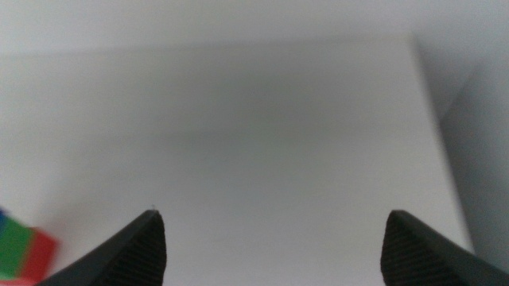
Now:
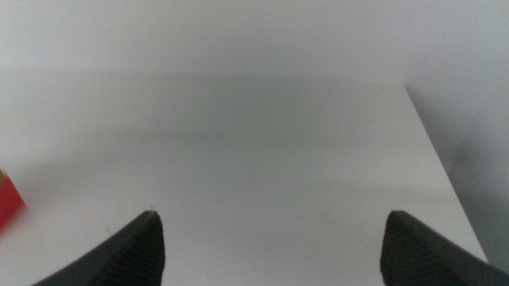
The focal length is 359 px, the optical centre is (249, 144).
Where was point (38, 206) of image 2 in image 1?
[72, 246]
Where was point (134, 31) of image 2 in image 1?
[113, 23]
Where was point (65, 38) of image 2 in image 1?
[41, 37]
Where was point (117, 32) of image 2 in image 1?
[95, 26]
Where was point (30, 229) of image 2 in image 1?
hidden
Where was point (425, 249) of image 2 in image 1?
on the gripper
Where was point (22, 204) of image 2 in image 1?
[57, 246]
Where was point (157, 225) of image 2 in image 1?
on the gripper
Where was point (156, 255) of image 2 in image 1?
on the gripper
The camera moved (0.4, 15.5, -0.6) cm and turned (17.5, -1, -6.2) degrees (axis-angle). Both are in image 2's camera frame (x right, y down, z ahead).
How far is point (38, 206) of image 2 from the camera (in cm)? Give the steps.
In image 1: (72, 246)
Lens distortion: small
Without the rotation = (72, 246) rotated by (-17.5, 1, 6.2) degrees = (38, 355)
Disparity in y = 355 − 206 = 149 px
Pixels from centre = 355 − 144 = 211 px
Depth = (focal length × move down − pixels from centre × move ahead) ÷ disparity = (359 × 15.5 − 211 × (-0.6)) ÷ 149 = (5564.5 − (-126.6)) ÷ 149 = 5691.1 ÷ 149 = 38.2 cm
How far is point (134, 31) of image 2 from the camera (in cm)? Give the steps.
In image 1: (113, 23)
Lens distortion: small
Without the rotation = (113, 23) rotated by (-17.5, 1, 6.2) degrees = (135, 125)
Disparity in y = 125 − 31 = 94 px
Pixels from centre = 125 − 144 = -19 px
Depth = (focal length × move down − pixels from centre × move ahead) ÷ disparity = (359 × 15.5 − (-19) × (-0.6)) ÷ 94 = (5564.5 − 11.4) ÷ 94 = 5553.1 ÷ 94 = 59.1 cm
